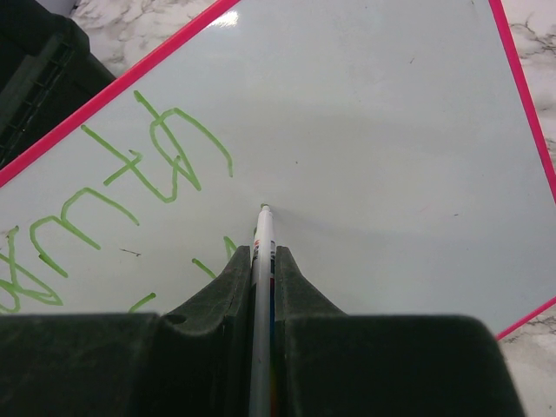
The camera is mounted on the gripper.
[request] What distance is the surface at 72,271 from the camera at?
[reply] 18.1 cm
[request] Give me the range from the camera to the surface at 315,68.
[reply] 16.5 cm
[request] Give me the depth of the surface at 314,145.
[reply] 17.9 cm
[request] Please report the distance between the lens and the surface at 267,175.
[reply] 18.0 cm
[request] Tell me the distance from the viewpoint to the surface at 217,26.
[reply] 15.2 cm
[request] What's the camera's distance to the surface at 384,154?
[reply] 18.8 cm
